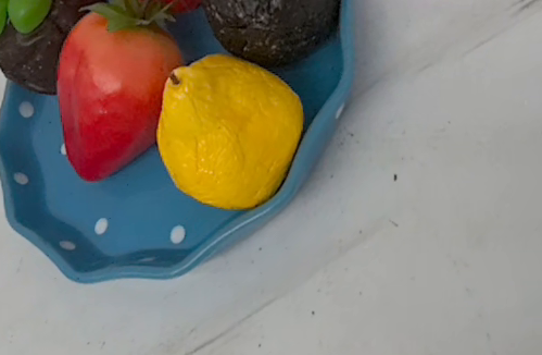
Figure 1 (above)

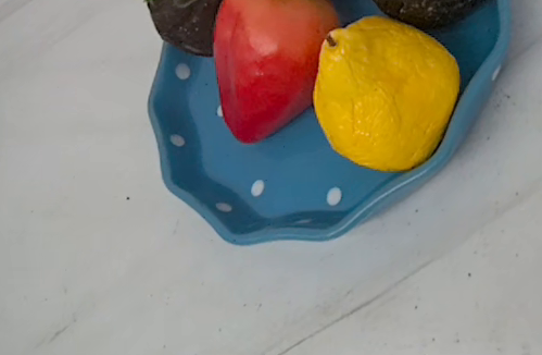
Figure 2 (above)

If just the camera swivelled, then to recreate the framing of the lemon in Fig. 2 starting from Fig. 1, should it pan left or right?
left

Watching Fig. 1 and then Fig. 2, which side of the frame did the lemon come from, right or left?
left

